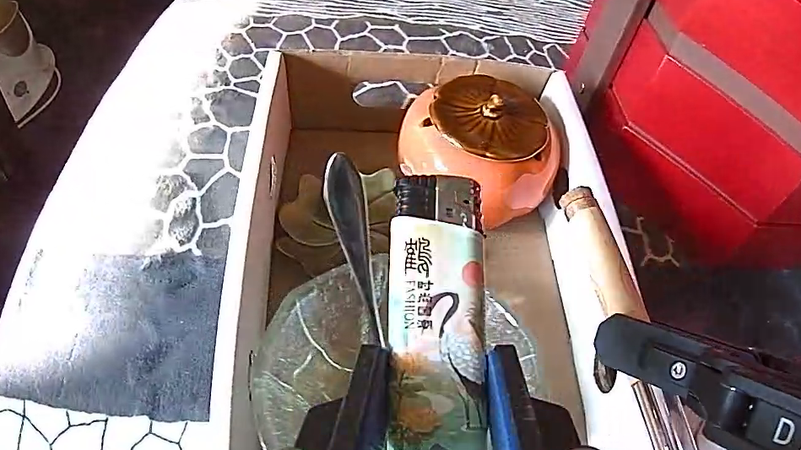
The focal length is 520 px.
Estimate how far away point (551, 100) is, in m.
0.310
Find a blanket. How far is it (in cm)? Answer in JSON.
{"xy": [104, 307], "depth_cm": 24.1}
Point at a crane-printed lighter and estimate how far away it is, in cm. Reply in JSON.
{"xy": [438, 282], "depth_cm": 13.0}
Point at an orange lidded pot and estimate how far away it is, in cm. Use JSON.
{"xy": [485, 138], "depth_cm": 26.3}
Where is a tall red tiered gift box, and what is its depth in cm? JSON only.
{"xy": [772, 70], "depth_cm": 22.3}
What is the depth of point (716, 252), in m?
0.317
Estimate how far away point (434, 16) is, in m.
0.435
